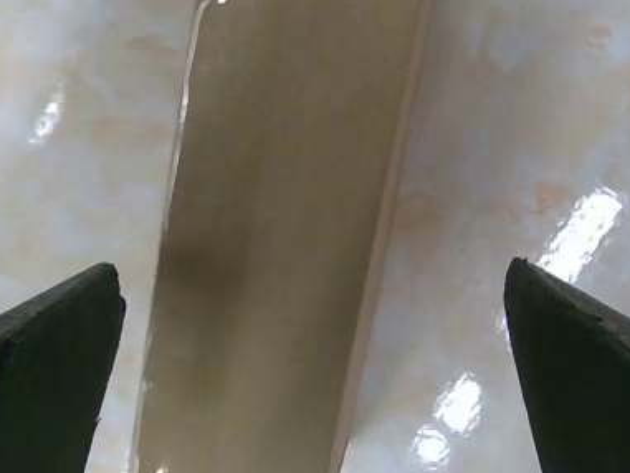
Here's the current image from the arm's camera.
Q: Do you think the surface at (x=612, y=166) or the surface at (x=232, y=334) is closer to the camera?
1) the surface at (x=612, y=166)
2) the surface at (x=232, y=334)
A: 2) the surface at (x=232, y=334)
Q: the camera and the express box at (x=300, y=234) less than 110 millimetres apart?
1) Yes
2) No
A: 2) No
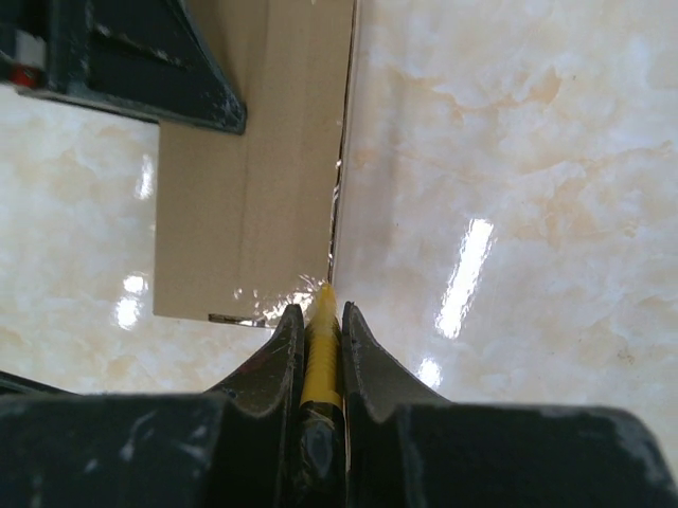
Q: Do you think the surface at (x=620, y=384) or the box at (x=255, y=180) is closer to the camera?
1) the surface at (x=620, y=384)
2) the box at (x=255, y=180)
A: 2) the box at (x=255, y=180)
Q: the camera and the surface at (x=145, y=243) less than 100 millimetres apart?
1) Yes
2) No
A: 2) No
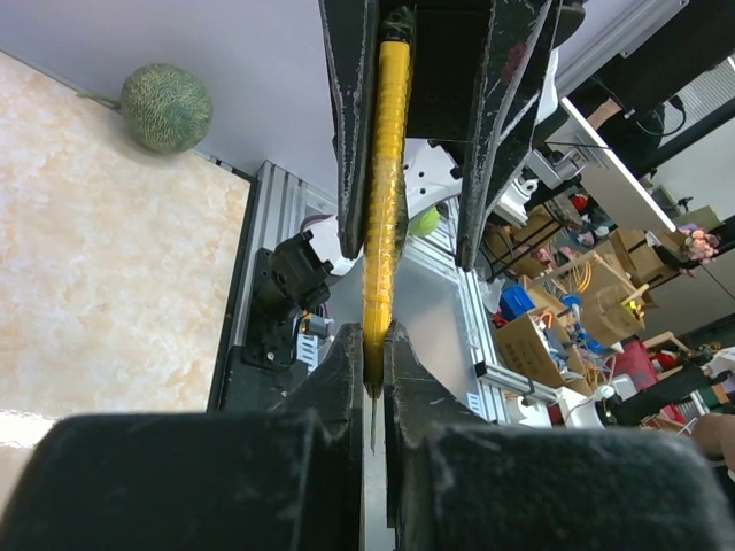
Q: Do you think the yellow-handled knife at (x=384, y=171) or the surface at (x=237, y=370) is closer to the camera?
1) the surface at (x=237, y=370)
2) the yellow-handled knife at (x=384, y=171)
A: 2) the yellow-handled knife at (x=384, y=171)
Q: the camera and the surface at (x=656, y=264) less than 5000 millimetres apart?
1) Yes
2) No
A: 1) Yes
